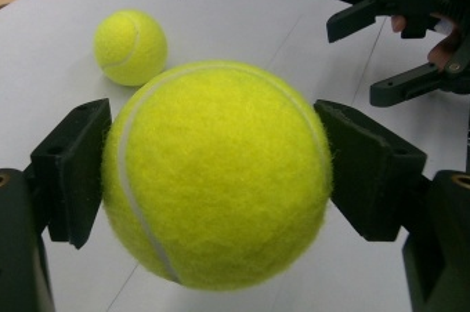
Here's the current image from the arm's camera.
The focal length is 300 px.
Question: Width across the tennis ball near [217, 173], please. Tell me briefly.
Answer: The estimated width of the tennis ball near [217, 173] is 6.8 cm.

